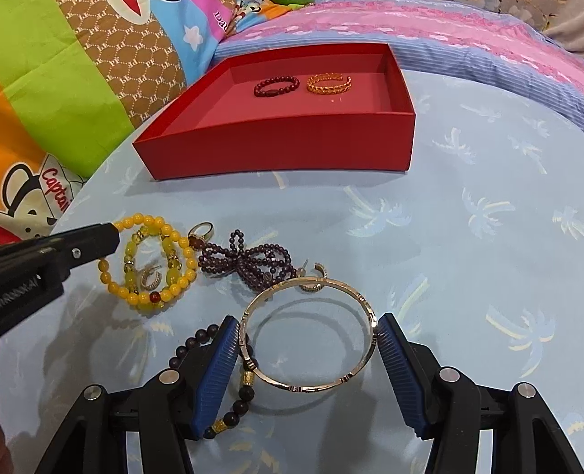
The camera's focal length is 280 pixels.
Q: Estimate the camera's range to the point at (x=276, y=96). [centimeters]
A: Close to 32.9 cm.
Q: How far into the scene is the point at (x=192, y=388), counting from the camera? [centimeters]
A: Maybe 7.3 cm.
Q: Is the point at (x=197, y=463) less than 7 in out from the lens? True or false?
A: True
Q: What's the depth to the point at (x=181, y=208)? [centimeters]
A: About 22.4 cm from the camera.
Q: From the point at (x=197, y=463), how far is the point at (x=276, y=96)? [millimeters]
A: The distance is about 373 mm.
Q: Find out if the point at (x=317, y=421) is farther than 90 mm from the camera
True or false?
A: True
